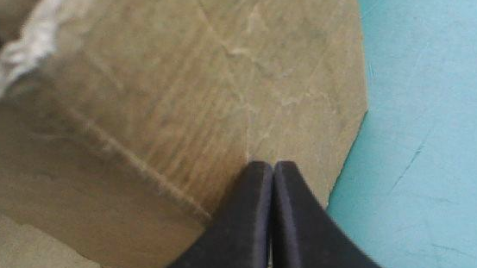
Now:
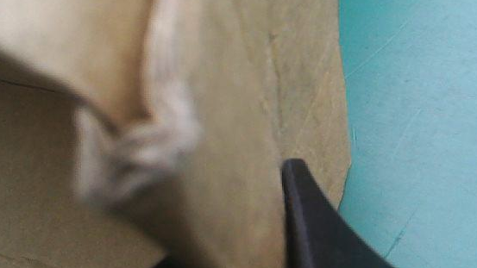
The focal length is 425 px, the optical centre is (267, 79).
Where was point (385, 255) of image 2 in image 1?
[407, 167]
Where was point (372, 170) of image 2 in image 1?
[389, 97]
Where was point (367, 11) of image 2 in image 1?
out of view
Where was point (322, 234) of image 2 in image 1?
on the gripper
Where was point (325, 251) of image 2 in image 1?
on the gripper
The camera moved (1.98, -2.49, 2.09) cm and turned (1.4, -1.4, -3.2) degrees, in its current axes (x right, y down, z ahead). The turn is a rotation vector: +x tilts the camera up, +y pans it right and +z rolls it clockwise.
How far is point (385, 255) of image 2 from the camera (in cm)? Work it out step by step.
In image 1: (407, 167)
Lens distortion: small
Without the rotation = (407, 167) rotated by (-1.4, 1.4, 3.2) degrees = (414, 187)
Disparity in y = 187 - 255 = -68 px
Pixels from centre = 187 - 79 = 108 px
Depth = (focal length · move down - pixels from centre · move ahead) / disparity = (425 · (-2.49) - 108 · 2.09) / (-68) = (-1058.25 - 225.72) / (-68) = -1283.97 / (-68) = 18.9 cm
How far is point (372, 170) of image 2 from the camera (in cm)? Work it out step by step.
In image 1: (389, 97)
Lens distortion: small
Without the rotation = (389, 97) rotated by (-1.4, 1.4, 3.2) degrees = (399, 115)
Disparity in y = 115 - 170 = -55 px
Pixels from centre = 115 - 79 = 36 px
Depth = (focal length · move down - pixels from centre · move ahead) / disparity = (425 · (-2.49) - 36 · 2.09) / (-55) = (-1058.25 - 75.24) / (-55) = -1133.49 / (-55) = 20.6 cm
